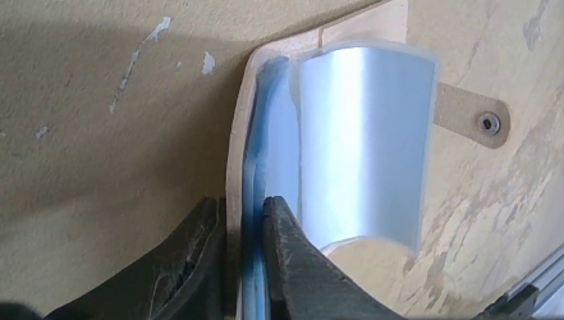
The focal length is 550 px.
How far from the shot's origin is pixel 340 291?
0.085 m

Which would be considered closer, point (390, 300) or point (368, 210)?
point (368, 210)

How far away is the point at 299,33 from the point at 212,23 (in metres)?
0.038

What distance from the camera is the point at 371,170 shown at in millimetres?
217

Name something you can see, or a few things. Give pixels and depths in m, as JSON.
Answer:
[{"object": "card holder", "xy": [351, 19], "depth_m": 0.207}]

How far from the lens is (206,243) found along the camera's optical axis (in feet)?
0.354

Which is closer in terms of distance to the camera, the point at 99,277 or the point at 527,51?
the point at 99,277

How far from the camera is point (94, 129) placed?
145mm

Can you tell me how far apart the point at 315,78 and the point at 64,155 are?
8.9 centimetres

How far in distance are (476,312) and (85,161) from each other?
0.424m

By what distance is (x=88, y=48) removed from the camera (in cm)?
13.5

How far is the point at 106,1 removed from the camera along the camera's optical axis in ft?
0.440

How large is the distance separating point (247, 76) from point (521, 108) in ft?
0.909

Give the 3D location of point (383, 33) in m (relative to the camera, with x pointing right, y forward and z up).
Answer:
(0.042, 0.226, 0.053)

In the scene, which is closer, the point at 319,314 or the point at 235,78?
the point at 319,314

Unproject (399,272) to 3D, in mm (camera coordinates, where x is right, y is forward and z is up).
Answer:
(69, 331, -65)

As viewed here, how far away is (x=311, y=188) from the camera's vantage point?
20.8 centimetres

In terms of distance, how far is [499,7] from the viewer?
0.996ft
